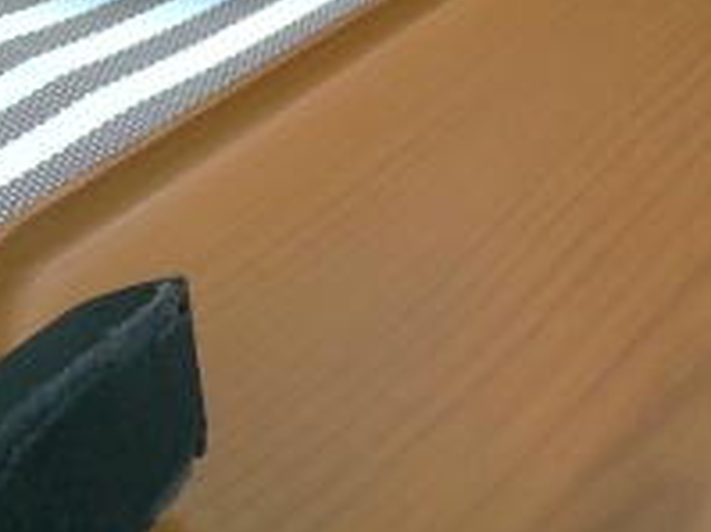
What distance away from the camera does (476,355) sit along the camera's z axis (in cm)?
16.7

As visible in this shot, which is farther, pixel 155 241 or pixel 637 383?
pixel 155 241

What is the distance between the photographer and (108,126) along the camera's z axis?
21.8 centimetres

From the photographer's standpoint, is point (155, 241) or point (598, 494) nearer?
point (598, 494)

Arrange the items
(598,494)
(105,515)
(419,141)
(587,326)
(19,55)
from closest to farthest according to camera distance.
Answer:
(105,515) → (598,494) → (587,326) → (419,141) → (19,55)

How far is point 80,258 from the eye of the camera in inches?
7.23

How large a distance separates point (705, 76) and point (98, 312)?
210mm

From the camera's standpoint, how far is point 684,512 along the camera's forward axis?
0.143 meters

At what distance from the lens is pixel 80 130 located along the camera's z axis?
21.6 centimetres

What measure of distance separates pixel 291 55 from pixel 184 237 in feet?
0.208

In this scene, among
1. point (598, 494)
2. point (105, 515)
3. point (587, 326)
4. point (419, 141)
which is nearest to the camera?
point (105, 515)

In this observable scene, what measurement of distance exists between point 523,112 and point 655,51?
5.8 cm

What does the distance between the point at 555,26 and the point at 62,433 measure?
217 millimetres

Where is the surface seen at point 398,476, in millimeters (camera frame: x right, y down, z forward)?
(9, 40, 150)

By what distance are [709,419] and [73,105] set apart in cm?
18.0

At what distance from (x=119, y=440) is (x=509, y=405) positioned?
9.9 cm

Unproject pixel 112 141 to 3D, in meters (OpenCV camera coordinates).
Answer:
(-0.061, -0.032, 0.214)

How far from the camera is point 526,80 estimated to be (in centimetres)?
22.6

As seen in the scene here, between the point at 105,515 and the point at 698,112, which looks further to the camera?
the point at 698,112

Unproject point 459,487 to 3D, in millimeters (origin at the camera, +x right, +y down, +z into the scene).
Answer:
(20, 43, 148)

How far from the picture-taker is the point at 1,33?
0.241 m

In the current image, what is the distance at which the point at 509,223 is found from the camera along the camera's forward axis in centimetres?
19.0

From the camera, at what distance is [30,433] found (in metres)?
0.065
